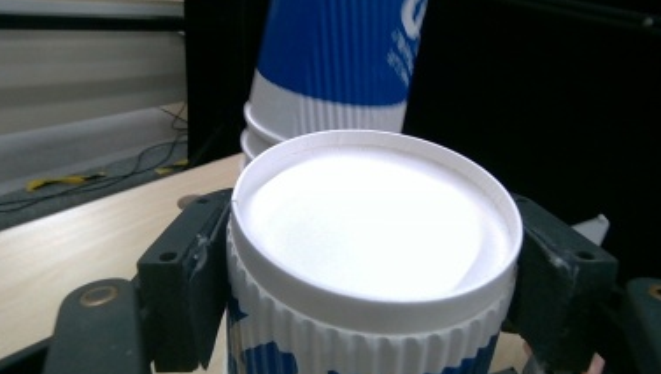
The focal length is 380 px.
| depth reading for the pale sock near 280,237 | No pale sock in this image. |
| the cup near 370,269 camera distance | 70 mm. |
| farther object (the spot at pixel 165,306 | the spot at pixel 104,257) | The spot at pixel 104,257. |
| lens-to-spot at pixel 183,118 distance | 2248 mm. |
